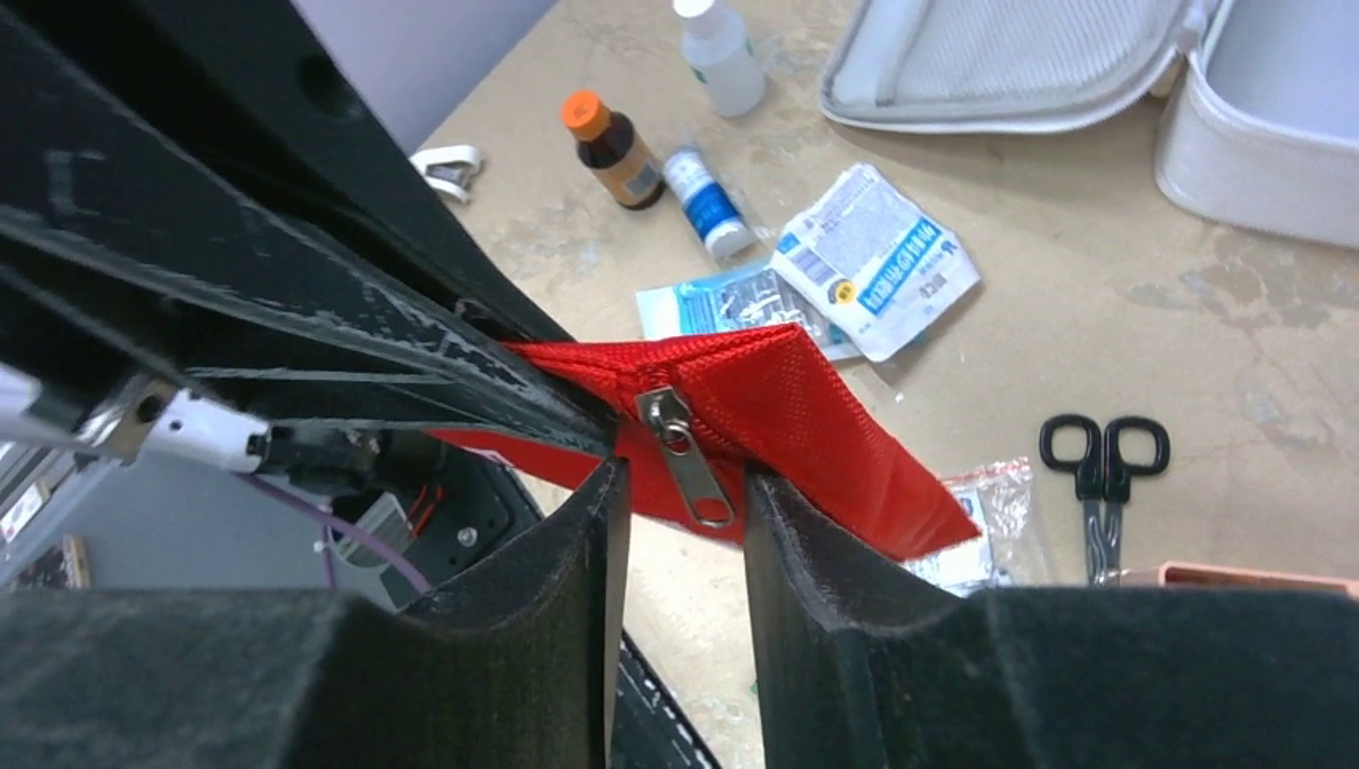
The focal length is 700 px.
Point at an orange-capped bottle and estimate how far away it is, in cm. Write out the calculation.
Pixel: (616, 156)
Edges: (568, 98), (657, 199)
Size in the image = √((657 − 568)² + (199 − 98)²) = 135 px
Real size ≈ 9.8 cm
Distance = focal length × real size ÷ size in the image = 700 × 9.8 ÷ 135 = 50.8 cm
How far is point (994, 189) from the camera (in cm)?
44.2
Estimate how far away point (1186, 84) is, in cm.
34.5
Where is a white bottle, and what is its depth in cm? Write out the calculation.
Pixel: (720, 52)
Edges: (689, 64), (749, 42)
Size in the image = √((749 − 689)² + (64 − 42)²) = 64 px
Real size ≈ 4.3 cm
Distance = focal length × real size ÷ size in the image = 700 × 4.3 ÷ 64 = 47.0 cm
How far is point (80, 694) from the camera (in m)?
0.032
